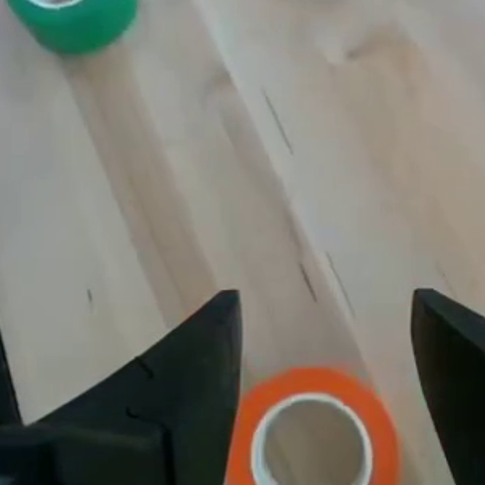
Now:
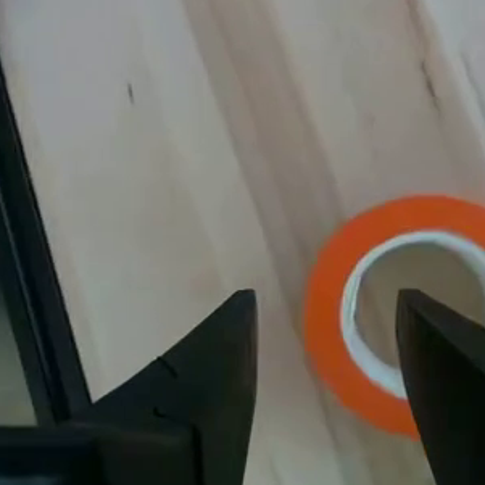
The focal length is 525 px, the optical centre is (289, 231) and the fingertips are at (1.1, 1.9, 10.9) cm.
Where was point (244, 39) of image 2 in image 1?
[174, 254]
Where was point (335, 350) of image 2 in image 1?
out of view
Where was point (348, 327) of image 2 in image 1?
[259, 470]
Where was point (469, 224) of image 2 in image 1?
[342, 389]
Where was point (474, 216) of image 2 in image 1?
[345, 383]
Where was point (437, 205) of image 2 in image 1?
[320, 373]
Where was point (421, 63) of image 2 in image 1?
[300, 266]
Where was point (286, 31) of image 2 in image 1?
[204, 247]
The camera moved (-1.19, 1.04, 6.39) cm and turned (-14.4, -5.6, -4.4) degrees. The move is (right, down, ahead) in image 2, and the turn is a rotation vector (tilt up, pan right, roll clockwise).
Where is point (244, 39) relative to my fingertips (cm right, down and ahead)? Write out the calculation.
Same point in image 1: (174, 254)
Lens distortion: small
Corrected for the turn = (174, 254) rotated by (14.4, 5.6, 4.4) degrees = (229, 114)
Disparity in y = 114 − 39 = 75 px
Pixels from centre = 114 − 231 = -117 px
Depth = (focal length × move down − pixels from centre × move ahead) / disparity = (525 × 1.04 − (-117) × 6.39) / 75 = (546 − (-747.63)) / 75 = 1293.63 / 75 = 17.2 cm
Right of the camera = (x − centre x) × depth / focal length = (244 − 289) × 17.2 / 525 = -1.5 cm
Down from the camera = (y − centre y) × depth / focal length = (39 − 231) × 17.2 / 525 = -6.3 cm
Offset = (right, down, depth) − fingertips = (-1.5, -6.3, 17.2) − (1.1, 1.9, 10.9) = (-2.6, -8.2, 6.3) cm
Would the fingertips close on that exact spot? no
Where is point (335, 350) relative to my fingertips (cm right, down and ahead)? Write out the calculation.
Same point in image 1: out of view, so can't triangulate
Estimated depth ≈ 13.7 cm
Right of the camera = (x − centre x) × depth / focal length = (335 − 289) × 13.7 / 525 = 1.2 cm
Down from the camera = (y − centre y) × depth / focal length = (350 − 231) × 13.7 / 525 = 3.1 cm
Offset = (right, down, depth) − fingertips = (1.2, 3.1, 13.7) − (1.1, 1.9, 10.9) = (0.1, 1.2, 2.8) cm
Would the fingertips close on that exact spot? no
